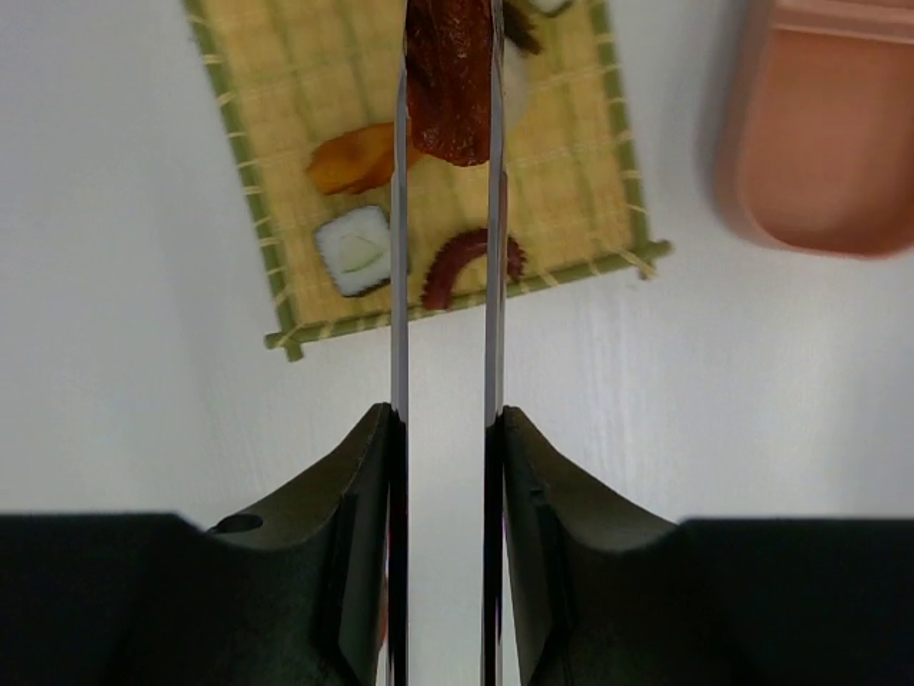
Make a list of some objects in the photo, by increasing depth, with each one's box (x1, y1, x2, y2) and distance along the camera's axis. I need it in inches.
- pink plastic container: [717, 0, 914, 259], 11.4 in
- white sushi roll: [314, 206, 391, 297], 11.5 in
- red curved octopus tentacle: [421, 229, 526, 310], 11.7 in
- yellow bamboo mat: [186, 0, 670, 359], 11.8 in

